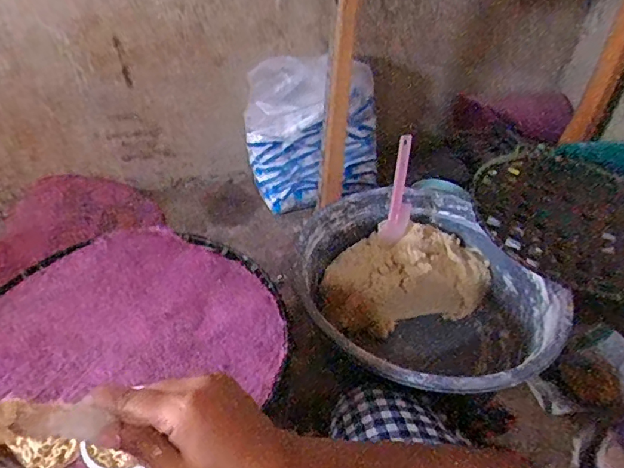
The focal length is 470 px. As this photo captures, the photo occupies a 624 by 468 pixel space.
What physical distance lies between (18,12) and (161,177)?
397mm

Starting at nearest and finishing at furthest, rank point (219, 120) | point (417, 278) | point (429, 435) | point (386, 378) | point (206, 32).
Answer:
1. point (429, 435)
2. point (386, 378)
3. point (417, 278)
4. point (206, 32)
5. point (219, 120)

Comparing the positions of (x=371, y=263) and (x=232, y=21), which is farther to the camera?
(x=232, y=21)

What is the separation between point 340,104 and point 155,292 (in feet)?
1.571

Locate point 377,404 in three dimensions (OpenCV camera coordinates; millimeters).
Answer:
(79, 205, 561)

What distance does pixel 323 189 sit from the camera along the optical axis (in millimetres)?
974

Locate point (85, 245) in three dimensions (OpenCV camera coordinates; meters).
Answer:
(-0.301, 0.016, 0.640)

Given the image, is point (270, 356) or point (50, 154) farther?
point (50, 154)

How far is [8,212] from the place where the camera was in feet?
3.300

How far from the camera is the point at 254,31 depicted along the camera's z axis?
95.2 cm

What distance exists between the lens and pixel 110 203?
1.049 metres

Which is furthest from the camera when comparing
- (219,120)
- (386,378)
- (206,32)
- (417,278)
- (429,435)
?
(219,120)

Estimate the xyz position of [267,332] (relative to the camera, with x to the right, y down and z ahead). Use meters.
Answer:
(-0.051, 0.113, 0.545)

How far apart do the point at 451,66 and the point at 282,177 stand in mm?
439

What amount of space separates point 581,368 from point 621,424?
99mm

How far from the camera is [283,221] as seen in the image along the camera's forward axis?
1.075 m

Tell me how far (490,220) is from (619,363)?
12.55 inches

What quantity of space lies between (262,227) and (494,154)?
1.952 feet

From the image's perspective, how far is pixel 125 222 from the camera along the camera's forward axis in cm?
103.9

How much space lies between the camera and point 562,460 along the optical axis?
658 mm

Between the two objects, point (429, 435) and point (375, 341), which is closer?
point (429, 435)

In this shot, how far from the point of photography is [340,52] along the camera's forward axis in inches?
31.39

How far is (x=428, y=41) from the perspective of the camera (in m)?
0.993
